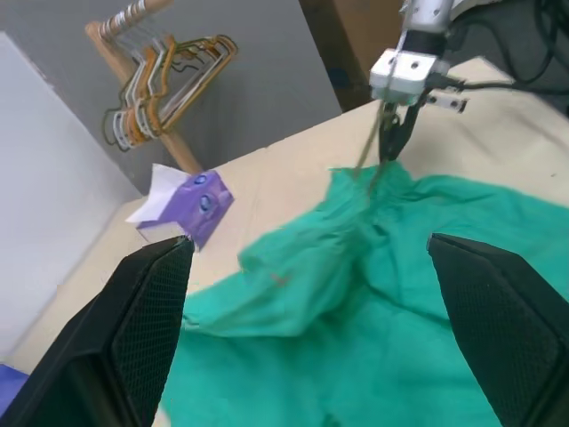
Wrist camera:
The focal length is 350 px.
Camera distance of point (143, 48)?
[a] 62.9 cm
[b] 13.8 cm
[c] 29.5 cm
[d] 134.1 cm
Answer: [a] 62.9 cm
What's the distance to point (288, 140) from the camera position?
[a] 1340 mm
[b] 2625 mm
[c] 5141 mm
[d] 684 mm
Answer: [d] 684 mm
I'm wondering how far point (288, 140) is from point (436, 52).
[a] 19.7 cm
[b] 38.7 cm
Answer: [b] 38.7 cm
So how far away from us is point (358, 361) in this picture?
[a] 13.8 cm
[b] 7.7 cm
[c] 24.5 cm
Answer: [c] 24.5 cm
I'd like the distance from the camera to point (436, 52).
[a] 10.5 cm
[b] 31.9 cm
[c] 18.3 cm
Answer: [b] 31.9 cm
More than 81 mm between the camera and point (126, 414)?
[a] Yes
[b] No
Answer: [b] No
